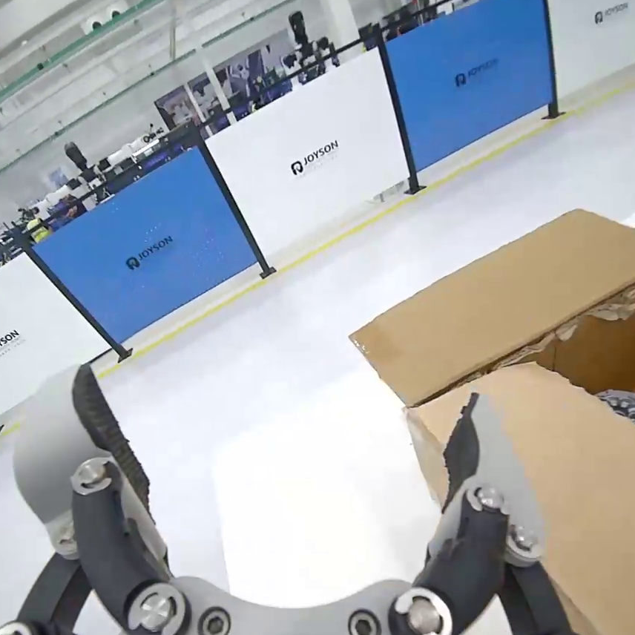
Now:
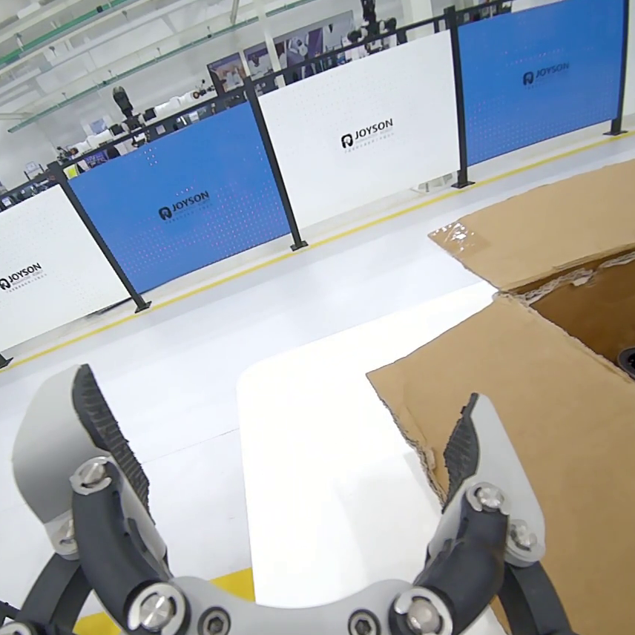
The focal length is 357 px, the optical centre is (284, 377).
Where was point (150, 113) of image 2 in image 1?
[105, 163]
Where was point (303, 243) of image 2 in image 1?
[271, 270]
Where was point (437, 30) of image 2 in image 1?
[366, 48]
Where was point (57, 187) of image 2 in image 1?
[24, 255]
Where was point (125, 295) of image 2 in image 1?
[105, 347]
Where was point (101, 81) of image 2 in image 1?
[53, 132]
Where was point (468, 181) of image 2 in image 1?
[420, 186]
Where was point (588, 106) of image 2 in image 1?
[523, 95]
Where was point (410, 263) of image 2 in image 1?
[375, 278]
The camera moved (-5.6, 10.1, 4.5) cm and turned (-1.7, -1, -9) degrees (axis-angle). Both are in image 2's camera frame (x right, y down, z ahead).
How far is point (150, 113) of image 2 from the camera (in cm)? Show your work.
In image 1: (105, 163)
Lens distortion: too large to triangulate
Estimated depth ≈ 413.2 cm
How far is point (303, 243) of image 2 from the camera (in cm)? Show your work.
In image 1: (271, 270)
Lens distortion: small
With the camera's turn undone = (271, 270) rotated by (1.7, 1, 9) degrees = (295, 258)
Parallax in y = 258 − 243 = 15 px
Pixels from centre = 258 − 377 = -119 px
Depth = (focal length × move down − pixels from centre × move ahead) ÷ parallax = (357 × 10.1 − (-119) × 4.5) ÷ 15 = (3605.7 − (-535.5)) ÷ 15 = 4141.2 ÷ 15 = 276.1 cm
